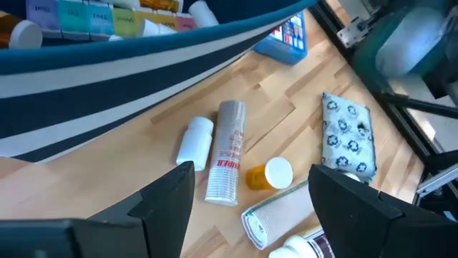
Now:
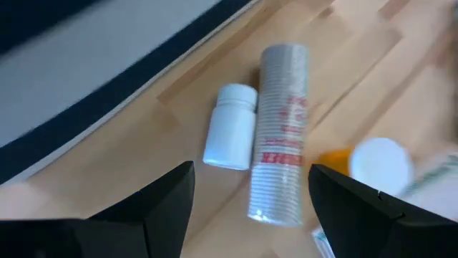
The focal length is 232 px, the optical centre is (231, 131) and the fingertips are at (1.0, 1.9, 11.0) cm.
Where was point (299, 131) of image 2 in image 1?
[239, 150]
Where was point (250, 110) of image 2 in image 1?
[209, 134]
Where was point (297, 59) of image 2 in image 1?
[240, 110]
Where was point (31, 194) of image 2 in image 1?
[47, 174]
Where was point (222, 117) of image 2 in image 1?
[193, 136]
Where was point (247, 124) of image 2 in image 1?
[207, 142]
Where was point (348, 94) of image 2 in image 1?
[266, 135]
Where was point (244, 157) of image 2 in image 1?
[203, 162]
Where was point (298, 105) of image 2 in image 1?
[239, 136]
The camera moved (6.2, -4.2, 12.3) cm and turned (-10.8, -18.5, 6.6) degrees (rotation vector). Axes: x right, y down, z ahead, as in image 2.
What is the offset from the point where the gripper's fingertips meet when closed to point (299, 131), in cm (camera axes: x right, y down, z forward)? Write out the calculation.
Match in image 1: (239, 150)
Lens distortion: small
Without the rotation = (239, 150) rotated by (10.8, 18.5, -6.6) degrees = (318, 100)
Disparity in y = 100 - 131 = -31 px
Pixels from centre = 100 - 131 = -31 px
Depth = (focal length × move down - pixels from centre × move ahead) / disparity = (232 × (-4.2) - (-31) × 12.3) / (-31) = (-974.4 - (-381.3)) / (-31) = -593.1 / (-31) = 19.1 cm
Right of the camera = (x - centre x) × depth / focal length = (299 - 231) × 19.1 / 232 = 5.6 cm
Down from the camera = (y - centre y) × depth / focal length = (131 - 131) × 19.1 / 232 = 0.0 cm
Offset = (right, down, depth) - fingertips = (5.6, 0.0, 19.1) - (1.0, 1.9, 11.0) = (4.6, -1.9, 8.1) cm
Between the fingers? no
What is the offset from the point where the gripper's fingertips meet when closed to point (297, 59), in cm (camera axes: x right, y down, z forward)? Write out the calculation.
Match in image 1: (240, 110)
Lens distortion: small, but the parallax is too slight for a reliable depth
Estimated depth ≈ 20.8 cm
Right of the camera = (x - centre x) × depth / focal length = (297 - 231) × 20.8 / 232 = 5.9 cm
Down from the camera = (y - centre y) × depth / focal length = (59 - 131) × 20.8 / 232 = -6.5 cm
Offset = (right, down, depth) - fingertips = (5.9, -6.5, 20.8) - (1.0, 1.9, 11.0) = (4.9, -8.4, 9.8) cm
Between the fingers? no
